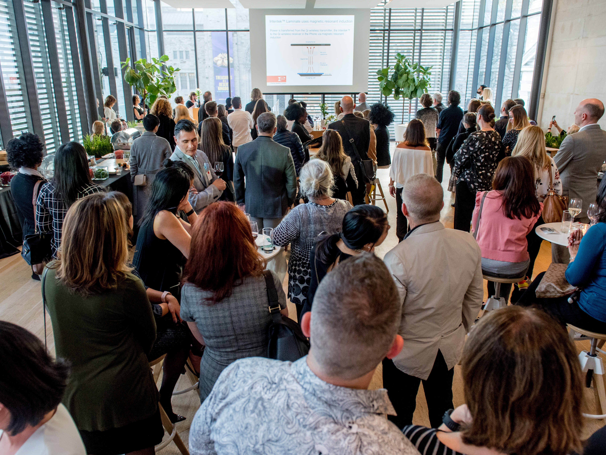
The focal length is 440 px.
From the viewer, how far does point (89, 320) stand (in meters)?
1.67

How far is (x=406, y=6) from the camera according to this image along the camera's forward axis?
35.8 feet

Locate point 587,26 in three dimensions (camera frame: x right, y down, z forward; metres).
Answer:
(5.07, -3.57, 7.70)

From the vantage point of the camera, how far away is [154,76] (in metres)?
9.83

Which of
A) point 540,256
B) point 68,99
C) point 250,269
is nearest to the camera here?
point 250,269

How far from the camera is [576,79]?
8.04 meters

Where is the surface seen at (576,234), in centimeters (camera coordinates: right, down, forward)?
(169, 4, 267)

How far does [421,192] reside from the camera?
199 centimetres

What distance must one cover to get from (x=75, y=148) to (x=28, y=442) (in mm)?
2424

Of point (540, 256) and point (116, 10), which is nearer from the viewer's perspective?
point (540, 256)

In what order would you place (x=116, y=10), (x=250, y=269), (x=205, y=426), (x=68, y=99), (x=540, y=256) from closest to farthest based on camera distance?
(x=205, y=426), (x=250, y=269), (x=540, y=256), (x=68, y=99), (x=116, y=10)

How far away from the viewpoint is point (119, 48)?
11178mm

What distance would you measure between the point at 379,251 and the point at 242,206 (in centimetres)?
199

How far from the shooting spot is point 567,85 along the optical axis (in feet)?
27.4

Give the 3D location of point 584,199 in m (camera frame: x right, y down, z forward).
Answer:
(2.84, -0.28, 4.35)

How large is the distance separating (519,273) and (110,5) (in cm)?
1098

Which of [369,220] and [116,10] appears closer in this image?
[369,220]

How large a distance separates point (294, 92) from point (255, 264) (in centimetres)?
1109

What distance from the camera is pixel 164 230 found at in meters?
2.40

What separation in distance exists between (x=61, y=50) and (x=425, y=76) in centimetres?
914

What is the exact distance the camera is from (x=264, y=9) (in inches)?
465

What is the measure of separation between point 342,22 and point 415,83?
2563 mm

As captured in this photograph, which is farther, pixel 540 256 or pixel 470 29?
pixel 470 29
